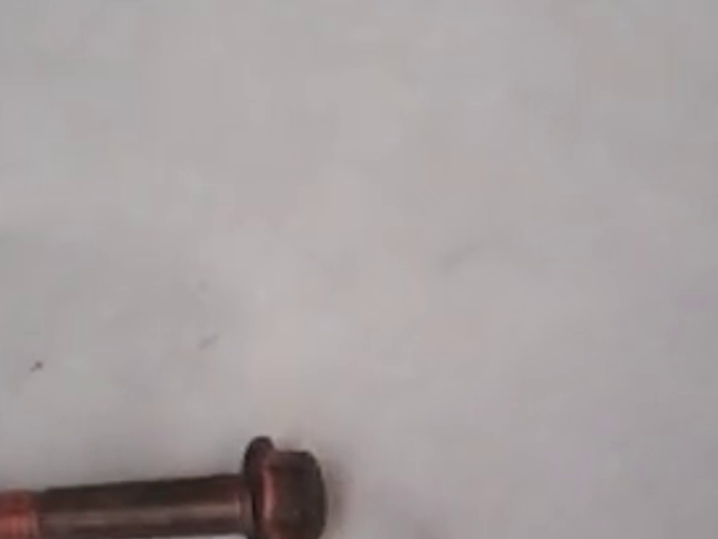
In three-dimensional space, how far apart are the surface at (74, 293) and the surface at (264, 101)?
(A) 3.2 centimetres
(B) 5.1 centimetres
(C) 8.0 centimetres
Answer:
(B) 5.1 centimetres
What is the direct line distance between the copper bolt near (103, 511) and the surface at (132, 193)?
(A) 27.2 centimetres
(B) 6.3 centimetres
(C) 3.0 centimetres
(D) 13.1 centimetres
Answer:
(B) 6.3 centimetres
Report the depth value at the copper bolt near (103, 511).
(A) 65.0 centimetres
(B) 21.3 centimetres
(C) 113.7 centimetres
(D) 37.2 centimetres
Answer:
(B) 21.3 centimetres
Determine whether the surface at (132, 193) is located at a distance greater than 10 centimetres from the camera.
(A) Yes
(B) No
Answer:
(A) Yes
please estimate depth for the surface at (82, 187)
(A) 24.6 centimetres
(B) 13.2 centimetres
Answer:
(A) 24.6 centimetres
